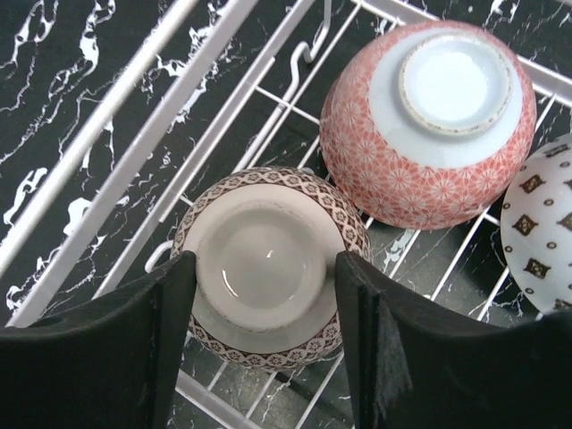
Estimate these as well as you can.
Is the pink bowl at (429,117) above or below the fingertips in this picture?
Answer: Above.
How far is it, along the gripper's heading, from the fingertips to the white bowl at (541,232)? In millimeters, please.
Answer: Around 18 millimeters.
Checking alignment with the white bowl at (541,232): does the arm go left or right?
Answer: Right.
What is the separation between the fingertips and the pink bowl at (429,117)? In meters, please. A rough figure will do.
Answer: Around 0.09 meters.
